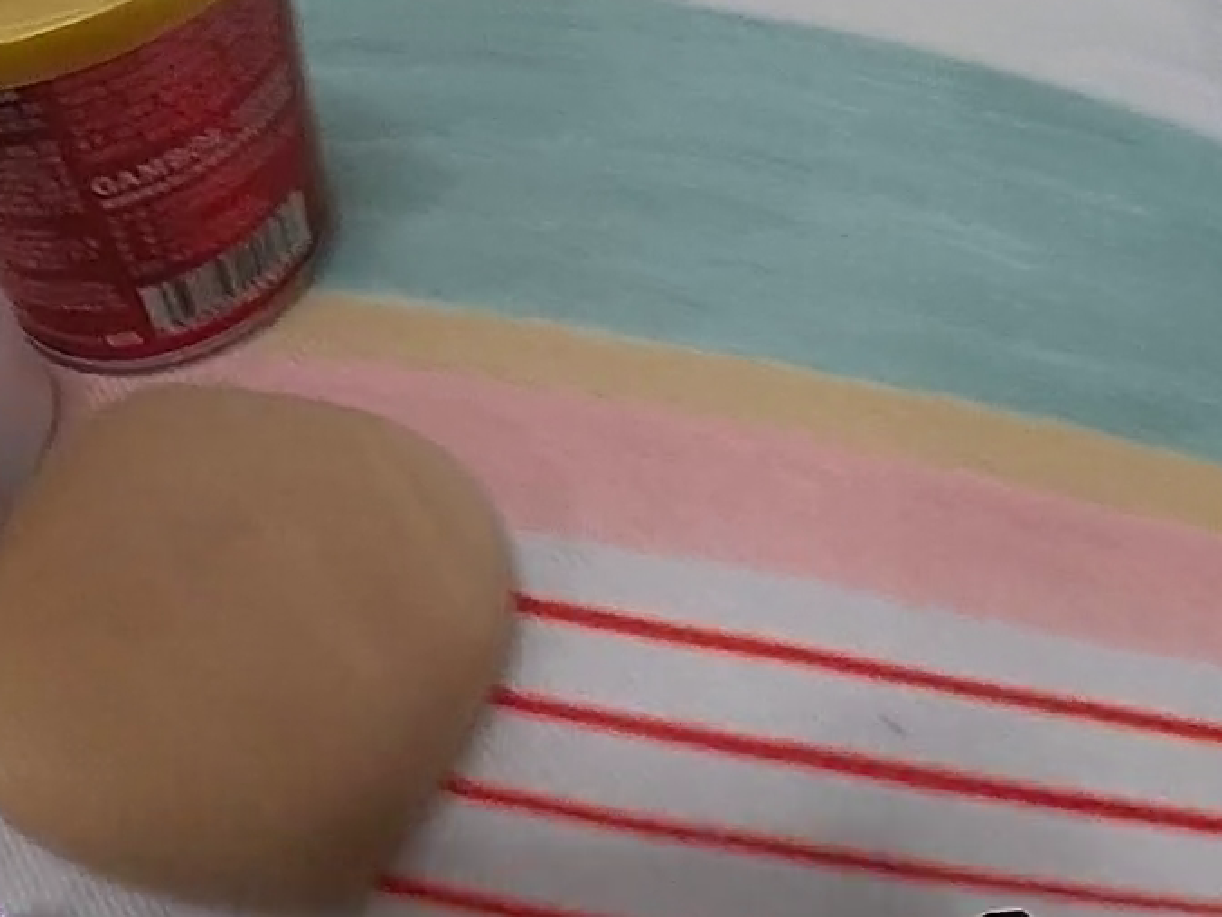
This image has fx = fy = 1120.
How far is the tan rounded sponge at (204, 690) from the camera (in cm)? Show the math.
Actual span ≈ 5.9 cm
Edges: (112, 875), (346, 408)
Span in the image = √((346 - 112)² + (875 - 408)²) = 522 px
Depth = focal length · actual span / span in the image = 1120 · 5.9 / 522 = 12.7 cm
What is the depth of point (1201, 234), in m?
0.162
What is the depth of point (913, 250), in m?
0.158
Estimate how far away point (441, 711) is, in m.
0.116
